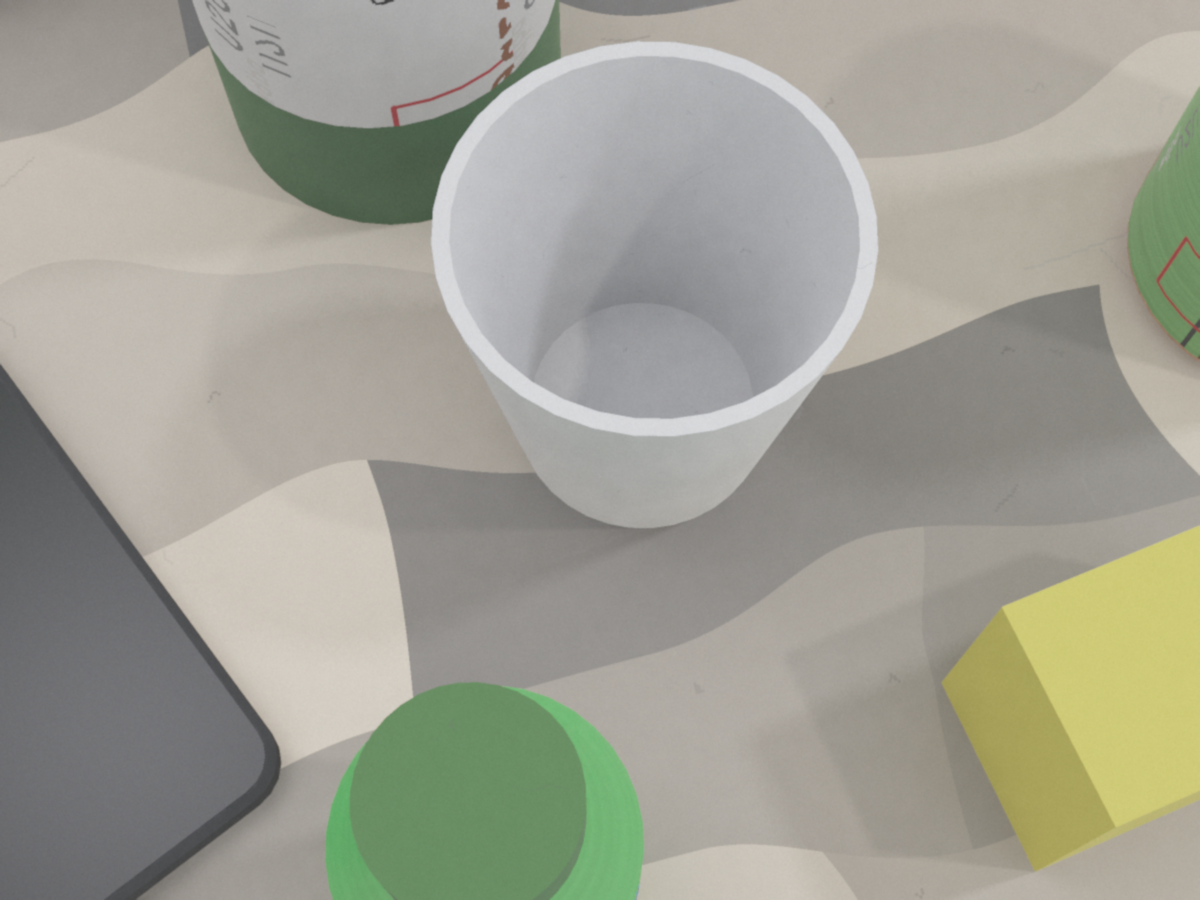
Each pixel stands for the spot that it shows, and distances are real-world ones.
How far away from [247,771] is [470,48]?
0.146 m

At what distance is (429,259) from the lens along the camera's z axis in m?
0.376

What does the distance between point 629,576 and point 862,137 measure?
118 mm

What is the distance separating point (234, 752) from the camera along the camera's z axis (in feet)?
1.074

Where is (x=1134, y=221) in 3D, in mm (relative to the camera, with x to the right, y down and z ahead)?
(116, -50, 369)

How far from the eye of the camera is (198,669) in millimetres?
333

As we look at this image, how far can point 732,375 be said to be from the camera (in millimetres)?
362

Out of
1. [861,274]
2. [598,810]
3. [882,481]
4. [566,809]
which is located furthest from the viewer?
[882,481]

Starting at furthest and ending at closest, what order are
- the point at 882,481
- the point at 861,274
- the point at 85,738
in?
the point at 882,481
the point at 85,738
the point at 861,274

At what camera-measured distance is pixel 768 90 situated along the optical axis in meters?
0.300

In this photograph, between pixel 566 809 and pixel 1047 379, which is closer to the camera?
pixel 566 809

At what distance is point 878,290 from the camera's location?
14.71 inches

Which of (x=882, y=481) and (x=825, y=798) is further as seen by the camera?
(x=882, y=481)

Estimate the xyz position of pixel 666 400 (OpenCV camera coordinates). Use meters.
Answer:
(0.014, -0.010, 0.359)

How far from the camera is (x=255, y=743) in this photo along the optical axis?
328mm

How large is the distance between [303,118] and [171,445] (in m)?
0.075

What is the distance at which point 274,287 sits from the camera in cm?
37.3

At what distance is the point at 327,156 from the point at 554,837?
18.7 centimetres

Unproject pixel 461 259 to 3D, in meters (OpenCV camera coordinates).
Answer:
(-0.024, -0.033, 0.297)

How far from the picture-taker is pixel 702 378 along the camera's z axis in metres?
0.361

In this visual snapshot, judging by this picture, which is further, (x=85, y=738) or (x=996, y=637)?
(x=85, y=738)

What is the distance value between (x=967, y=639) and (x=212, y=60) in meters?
0.215

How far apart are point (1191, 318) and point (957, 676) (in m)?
0.093
